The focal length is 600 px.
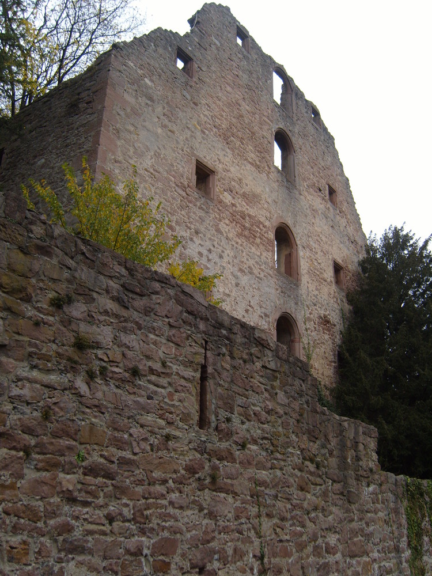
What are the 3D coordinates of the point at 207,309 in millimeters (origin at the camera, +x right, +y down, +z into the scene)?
(-81, 209, 5824)

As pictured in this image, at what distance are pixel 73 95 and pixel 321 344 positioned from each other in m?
8.54

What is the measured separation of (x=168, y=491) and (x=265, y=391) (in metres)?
1.89

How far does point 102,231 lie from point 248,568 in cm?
387

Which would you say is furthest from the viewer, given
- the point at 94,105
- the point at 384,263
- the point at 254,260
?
the point at 384,263

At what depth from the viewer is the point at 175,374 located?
5246 millimetres

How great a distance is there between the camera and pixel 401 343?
1471 centimetres

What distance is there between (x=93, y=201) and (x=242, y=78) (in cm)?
922

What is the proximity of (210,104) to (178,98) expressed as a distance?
130cm

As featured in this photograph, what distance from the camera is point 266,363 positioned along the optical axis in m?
6.52

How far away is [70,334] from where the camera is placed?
4441 millimetres

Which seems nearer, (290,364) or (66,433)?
(66,433)

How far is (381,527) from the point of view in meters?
8.06

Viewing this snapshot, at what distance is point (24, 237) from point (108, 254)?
791 millimetres

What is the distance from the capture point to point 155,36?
41.2 ft

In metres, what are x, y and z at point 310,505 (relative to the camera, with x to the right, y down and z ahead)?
(1.04, 2.41, 6.67)

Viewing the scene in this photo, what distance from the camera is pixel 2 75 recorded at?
34.4ft

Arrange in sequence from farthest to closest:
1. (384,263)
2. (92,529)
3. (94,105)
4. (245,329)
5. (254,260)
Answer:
(384,263) → (254,260) → (94,105) → (245,329) → (92,529)

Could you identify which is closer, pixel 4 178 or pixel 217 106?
pixel 4 178

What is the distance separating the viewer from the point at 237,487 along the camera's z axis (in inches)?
221

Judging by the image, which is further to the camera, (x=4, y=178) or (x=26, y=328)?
(x=4, y=178)

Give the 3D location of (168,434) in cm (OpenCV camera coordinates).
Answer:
(-40, 121, 500)

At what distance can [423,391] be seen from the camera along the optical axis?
45.8 feet
